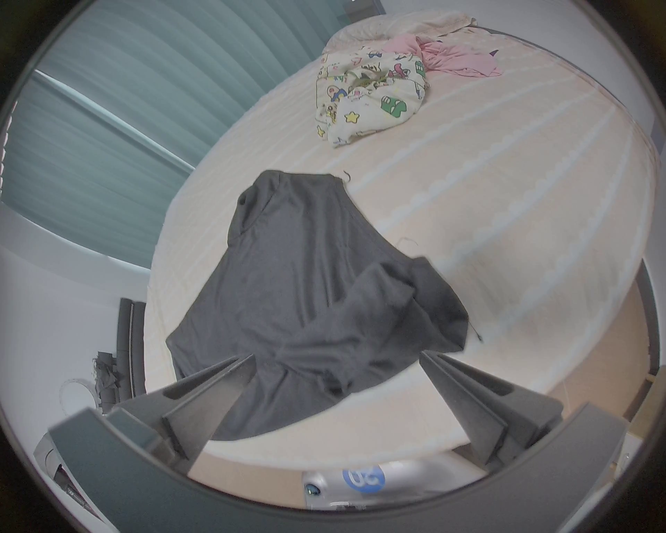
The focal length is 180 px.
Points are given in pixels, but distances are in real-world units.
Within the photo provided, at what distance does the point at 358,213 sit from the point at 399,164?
0.097 metres

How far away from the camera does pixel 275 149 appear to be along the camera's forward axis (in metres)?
0.400

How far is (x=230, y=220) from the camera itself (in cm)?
39.2

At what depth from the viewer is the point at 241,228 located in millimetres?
325

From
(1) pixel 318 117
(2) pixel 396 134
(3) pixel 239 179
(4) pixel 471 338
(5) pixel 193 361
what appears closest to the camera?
(4) pixel 471 338

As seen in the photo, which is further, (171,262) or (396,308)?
(171,262)

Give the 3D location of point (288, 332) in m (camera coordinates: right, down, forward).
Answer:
(-0.057, 0.085, 0.219)

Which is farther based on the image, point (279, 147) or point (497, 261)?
point (279, 147)

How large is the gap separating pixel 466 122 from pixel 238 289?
46.1 cm

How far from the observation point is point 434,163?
195mm

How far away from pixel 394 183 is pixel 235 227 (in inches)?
11.76

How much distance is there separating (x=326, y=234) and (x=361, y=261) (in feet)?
0.207

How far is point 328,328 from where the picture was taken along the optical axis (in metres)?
0.180

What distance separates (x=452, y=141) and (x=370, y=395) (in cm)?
33.2

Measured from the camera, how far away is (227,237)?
0.339 metres

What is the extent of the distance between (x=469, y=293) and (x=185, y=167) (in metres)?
1.895

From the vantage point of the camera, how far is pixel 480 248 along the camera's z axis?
149mm

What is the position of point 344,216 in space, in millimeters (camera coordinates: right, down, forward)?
(15, -65, 227)

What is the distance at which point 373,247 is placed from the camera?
0.201 m

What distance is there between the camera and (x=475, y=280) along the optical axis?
0.473ft

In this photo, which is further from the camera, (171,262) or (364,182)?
(171,262)

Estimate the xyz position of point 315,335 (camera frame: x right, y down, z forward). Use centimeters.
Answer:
(-1.8, 7.3, 18.4)

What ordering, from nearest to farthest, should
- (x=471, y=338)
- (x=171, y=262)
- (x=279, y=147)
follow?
(x=471, y=338), (x=279, y=147), (x=171, y=262)
